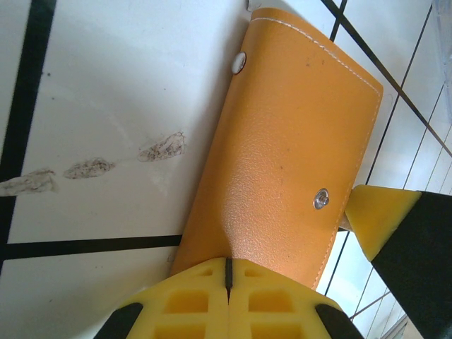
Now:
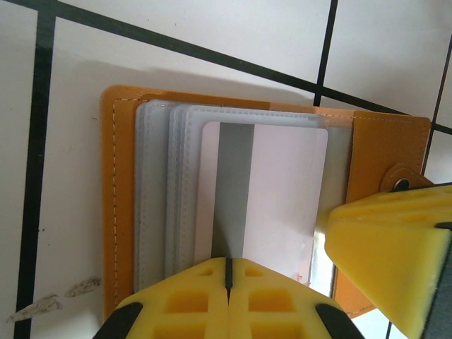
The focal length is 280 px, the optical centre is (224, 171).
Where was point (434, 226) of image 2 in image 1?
moved
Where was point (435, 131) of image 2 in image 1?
[400, 98]
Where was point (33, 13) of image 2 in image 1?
out of view
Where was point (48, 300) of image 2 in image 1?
[41, 176]
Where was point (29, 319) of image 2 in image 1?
[13, 197]
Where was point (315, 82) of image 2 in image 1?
[338, 6]
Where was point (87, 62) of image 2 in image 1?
out of view
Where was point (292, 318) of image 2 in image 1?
on the gripper
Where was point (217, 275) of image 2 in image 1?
on the gripper
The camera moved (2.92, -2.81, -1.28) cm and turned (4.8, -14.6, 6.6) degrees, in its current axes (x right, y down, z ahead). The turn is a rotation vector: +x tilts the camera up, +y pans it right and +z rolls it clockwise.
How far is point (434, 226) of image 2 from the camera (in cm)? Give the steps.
Match in image 1: it moved, so can't triangulate
Depth by eye ~ 7.9 cm
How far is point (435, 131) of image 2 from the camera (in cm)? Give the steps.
Match in image 1: (400, 98)
Lens distortion: small
Corrected for the turn = (400, 98) rotated by (-4.8, 14.6, -6.6) degrees = (504, 81)
Disparity in x = 504 - 435 = 69 px
Pixels from centre = 504 - 224 = 280 px
Depth = (focal length * move right - pixels from centre * move ahead) / disparity = (280 * 2.92 - 280 * (-1.28)) / 69 = (817.6 - (-358.4)) / 69 = 1176 / 69 = 17.0 cm
